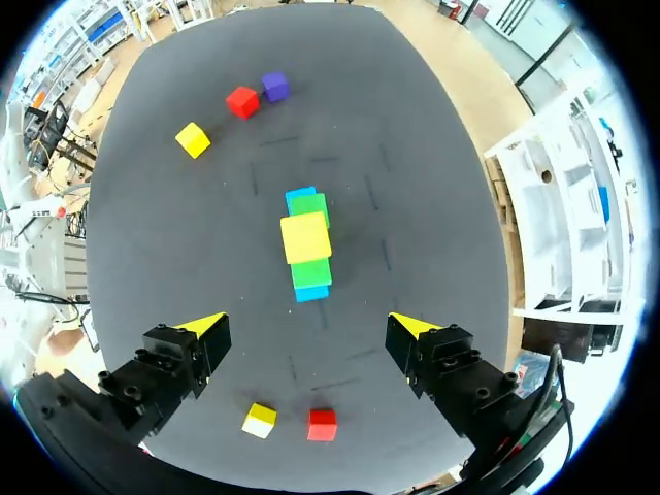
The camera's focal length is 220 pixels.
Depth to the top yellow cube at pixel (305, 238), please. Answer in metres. Its depth is about 0.146 m.
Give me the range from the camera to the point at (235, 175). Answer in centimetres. I'd say 24.0 cm.
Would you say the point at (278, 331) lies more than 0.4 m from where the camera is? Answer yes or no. no
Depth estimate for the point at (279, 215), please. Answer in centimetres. Estimated at 23.7 cm.
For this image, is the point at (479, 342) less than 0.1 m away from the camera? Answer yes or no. no
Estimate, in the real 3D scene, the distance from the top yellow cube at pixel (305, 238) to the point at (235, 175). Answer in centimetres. Around 15.0 cm, point to point.
